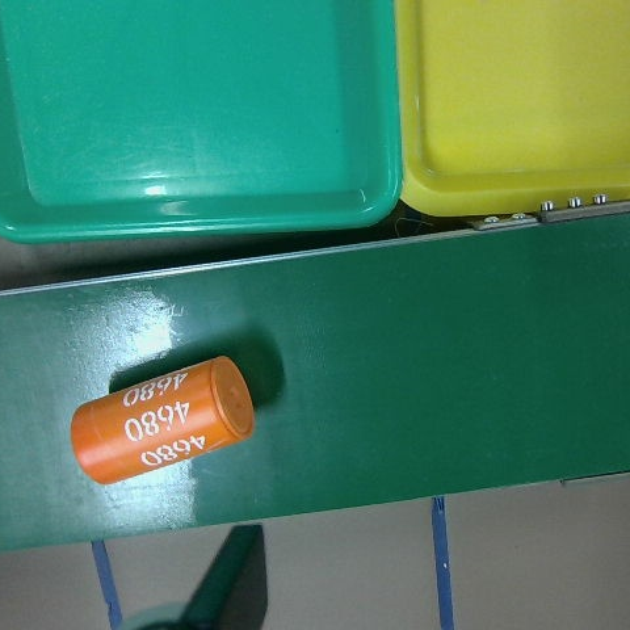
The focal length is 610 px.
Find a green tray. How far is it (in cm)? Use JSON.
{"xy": [158, 117], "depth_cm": 36.8}
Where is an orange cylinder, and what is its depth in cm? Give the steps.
Position in the image: (190, 412)
Edges: (73, 451), (248, 393)
Apparent span = √((248 − 73)² + (451 − 393)²) = 184 px
True span ≈ 9.2 cm
Distance = focal length × true span ÷ apparent span = 610 × 9.2 ÷ 184 = 30.5 cm
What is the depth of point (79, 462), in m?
0.317
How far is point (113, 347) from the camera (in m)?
0.336
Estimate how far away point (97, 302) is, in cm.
33.0
